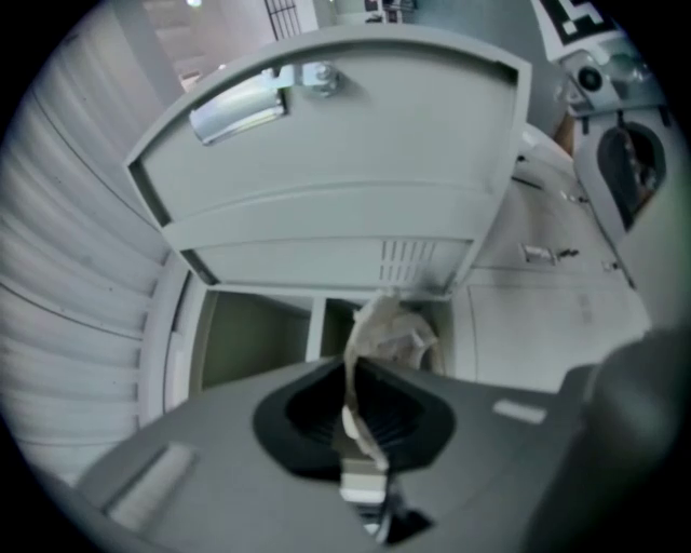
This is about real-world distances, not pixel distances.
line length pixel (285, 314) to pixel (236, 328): 23 centimetres
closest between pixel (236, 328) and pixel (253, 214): Pixel (253, 214)
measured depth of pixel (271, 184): 13 centimetres
